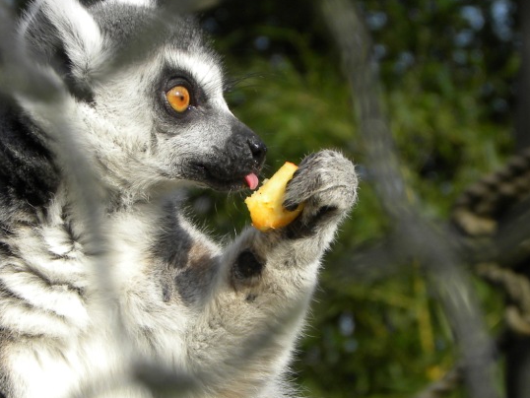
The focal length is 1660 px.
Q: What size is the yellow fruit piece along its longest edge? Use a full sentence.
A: Measured end to end, the yellow fruit piece is approximately 3.4 centimeters.
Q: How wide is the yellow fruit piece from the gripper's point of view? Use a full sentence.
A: To grasp the yellow fruit piece, the gripper must open about 2.4 centimeters.
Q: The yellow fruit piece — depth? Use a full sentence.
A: The camera's distance to the yellow fruit piece comes out to 76.9 centimeters.
